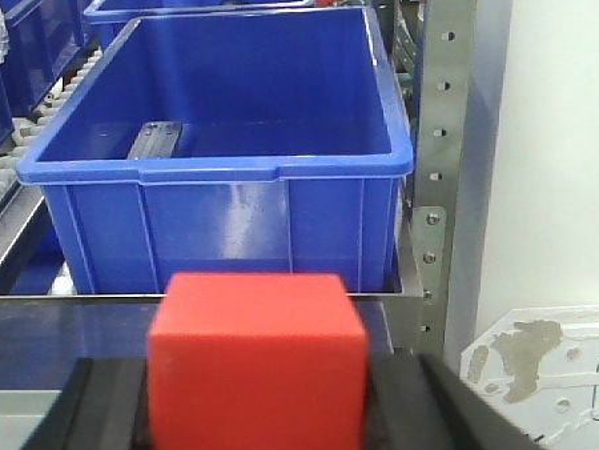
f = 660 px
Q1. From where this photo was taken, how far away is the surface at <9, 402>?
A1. 47.8 cm.

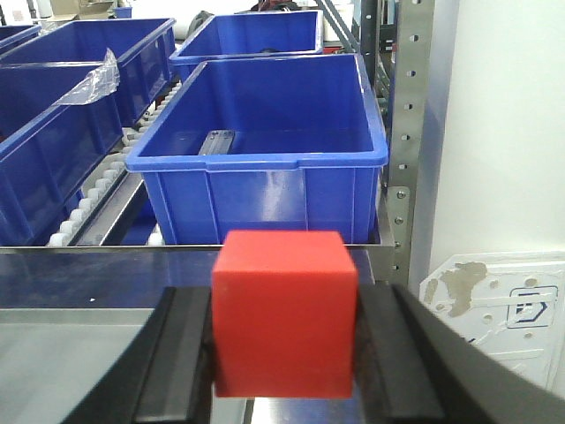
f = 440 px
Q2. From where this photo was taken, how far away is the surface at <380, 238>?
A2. 65.2 cm.

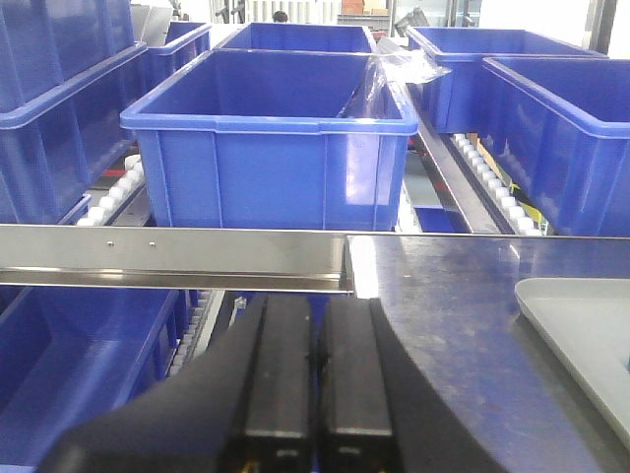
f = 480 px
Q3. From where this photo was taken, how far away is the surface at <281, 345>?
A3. 9.8 cm.

